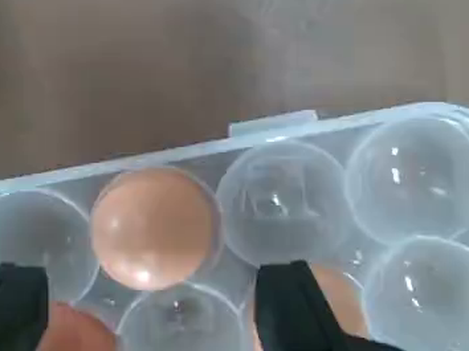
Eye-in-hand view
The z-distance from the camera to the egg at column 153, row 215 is 17.0 centimeters.
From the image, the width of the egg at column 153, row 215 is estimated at 4.3 centimeters.
